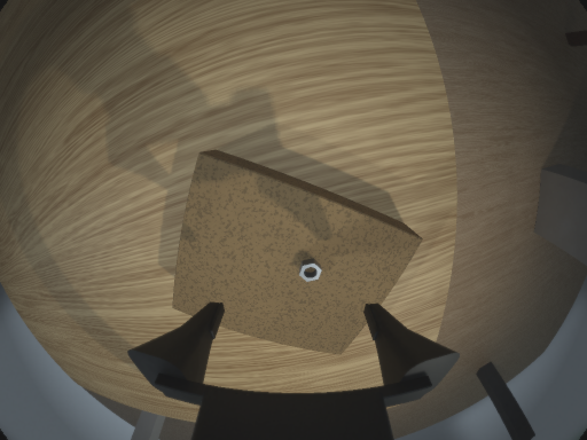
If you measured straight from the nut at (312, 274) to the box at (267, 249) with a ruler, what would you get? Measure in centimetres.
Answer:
About 3 cm.
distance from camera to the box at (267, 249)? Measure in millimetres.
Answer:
Maybe 141 mm.
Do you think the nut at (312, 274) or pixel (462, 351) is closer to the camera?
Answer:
It's the nut at (312, 274).
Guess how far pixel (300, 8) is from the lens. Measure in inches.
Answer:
4 in or so.
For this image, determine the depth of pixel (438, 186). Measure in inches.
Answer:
It's 6 in away.
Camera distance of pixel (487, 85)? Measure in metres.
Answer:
That's 0.60 m.
